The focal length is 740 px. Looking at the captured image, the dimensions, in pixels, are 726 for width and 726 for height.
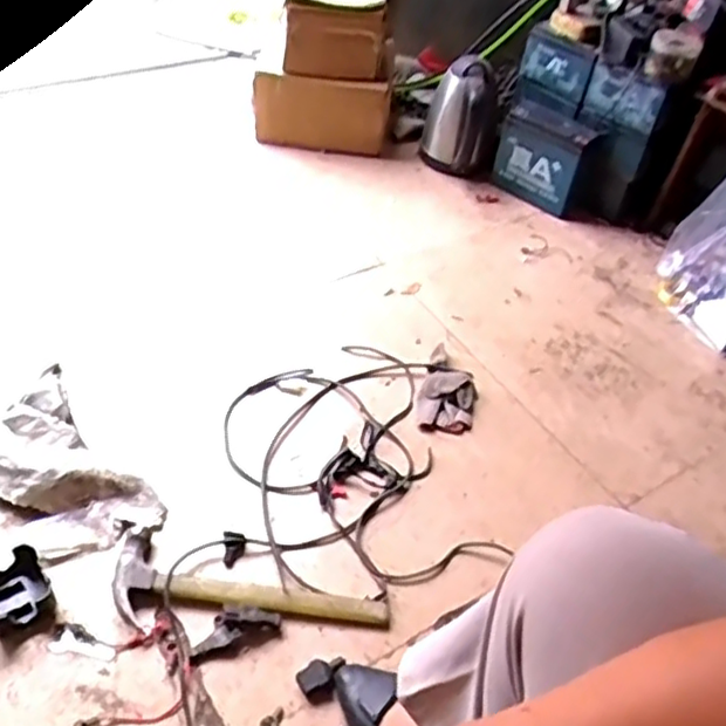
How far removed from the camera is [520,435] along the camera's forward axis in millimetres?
1113

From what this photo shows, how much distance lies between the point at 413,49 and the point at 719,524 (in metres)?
1.42

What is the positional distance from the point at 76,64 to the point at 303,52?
3.222 feet

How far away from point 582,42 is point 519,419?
810 mm

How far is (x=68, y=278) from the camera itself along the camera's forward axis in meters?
1.24

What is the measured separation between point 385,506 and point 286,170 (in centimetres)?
80.3

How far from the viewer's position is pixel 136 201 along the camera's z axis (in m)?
1.45

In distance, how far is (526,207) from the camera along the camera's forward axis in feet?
5.14

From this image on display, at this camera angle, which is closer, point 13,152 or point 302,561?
point 302,561

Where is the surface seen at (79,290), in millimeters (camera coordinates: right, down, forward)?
(-464, -118, 1209)

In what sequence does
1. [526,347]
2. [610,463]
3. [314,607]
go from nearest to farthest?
[314,607]
[610,463]
[526,347]

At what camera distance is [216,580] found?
0.89m

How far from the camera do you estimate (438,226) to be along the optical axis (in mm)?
1461

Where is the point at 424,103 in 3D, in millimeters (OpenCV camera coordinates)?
(149, -628, 1794)

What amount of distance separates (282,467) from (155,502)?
17.3 centimetres

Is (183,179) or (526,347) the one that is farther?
(183,179)

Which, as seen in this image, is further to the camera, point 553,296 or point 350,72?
point 350,72

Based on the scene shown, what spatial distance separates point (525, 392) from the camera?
117.9 centimetres

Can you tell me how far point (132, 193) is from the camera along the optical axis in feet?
4.89

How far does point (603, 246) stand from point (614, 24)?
0.42 m

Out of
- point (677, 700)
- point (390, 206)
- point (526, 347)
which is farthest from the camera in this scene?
point (390, 206)

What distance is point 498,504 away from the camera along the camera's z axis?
1013 mm

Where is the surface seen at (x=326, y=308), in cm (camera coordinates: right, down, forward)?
(-6.3, -9.2, 125.5)
